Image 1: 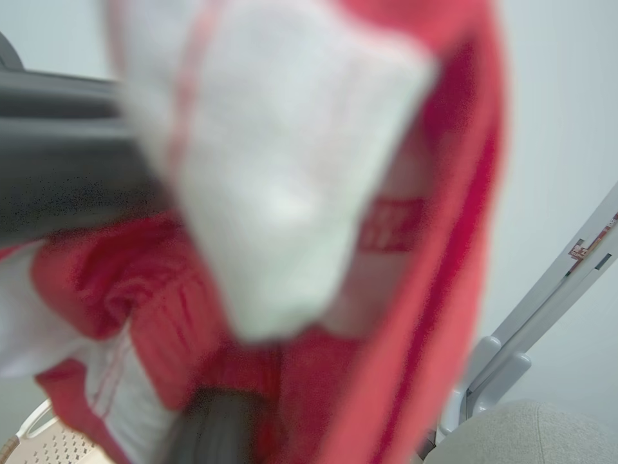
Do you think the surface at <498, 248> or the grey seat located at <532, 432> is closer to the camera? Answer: the grey seat located at <532, 432>
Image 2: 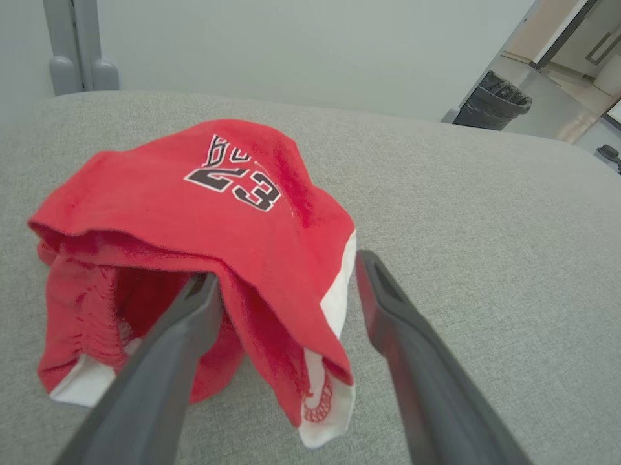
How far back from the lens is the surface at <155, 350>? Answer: 69 mm
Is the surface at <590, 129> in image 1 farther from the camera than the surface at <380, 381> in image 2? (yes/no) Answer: yes
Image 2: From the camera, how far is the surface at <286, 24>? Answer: 604 mm
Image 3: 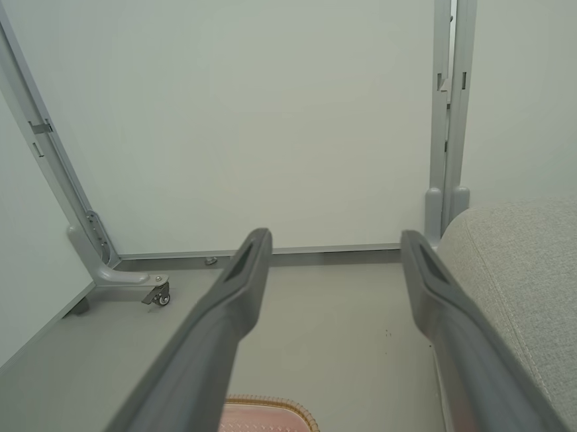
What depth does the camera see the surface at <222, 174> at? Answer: 863 mm
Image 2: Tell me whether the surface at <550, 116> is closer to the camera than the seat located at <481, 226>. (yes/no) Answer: no
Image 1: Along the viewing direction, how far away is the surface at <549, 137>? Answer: 607 mm
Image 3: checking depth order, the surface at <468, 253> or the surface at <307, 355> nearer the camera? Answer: the surface at <468, 253>
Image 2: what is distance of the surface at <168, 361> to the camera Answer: 67 mm
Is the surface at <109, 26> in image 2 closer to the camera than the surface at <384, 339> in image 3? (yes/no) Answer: yes
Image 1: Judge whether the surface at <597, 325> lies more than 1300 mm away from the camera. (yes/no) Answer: no
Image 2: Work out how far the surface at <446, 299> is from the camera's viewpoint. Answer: 253 mm
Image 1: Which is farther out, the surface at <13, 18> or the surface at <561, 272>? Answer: the surface at <561, 272>
